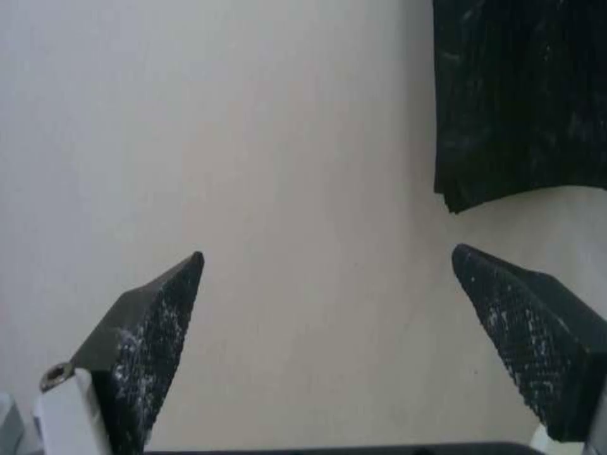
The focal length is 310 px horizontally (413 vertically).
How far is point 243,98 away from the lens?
472 millimetres

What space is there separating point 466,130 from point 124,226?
1.807ft

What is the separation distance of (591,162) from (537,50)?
0.462 feet

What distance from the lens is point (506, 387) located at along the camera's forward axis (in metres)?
0.53

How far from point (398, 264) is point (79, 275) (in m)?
0.58

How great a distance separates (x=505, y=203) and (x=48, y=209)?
772 mm

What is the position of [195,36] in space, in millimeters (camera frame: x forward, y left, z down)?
(459, 162, -220)

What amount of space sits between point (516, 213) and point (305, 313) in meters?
0.36

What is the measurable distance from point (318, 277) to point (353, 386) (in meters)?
0.17

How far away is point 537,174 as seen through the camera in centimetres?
43.1

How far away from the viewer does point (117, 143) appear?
0.51 m

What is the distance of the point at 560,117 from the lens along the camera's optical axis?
402 mm

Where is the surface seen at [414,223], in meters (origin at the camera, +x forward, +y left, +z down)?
(0.489, -0.177, -0.009)

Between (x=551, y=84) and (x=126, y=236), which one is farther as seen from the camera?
(x=126, y=236)

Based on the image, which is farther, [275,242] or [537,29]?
[275,242]

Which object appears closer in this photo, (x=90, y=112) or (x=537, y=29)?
(x=537, y=29)

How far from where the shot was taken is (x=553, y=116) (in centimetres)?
40.4

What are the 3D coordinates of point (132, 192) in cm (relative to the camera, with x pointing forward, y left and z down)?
(52.4, 29.2, -5.0)

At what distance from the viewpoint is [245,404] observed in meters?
0.60

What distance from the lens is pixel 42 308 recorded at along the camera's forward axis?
596 mm

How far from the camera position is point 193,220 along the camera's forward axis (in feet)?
1.72
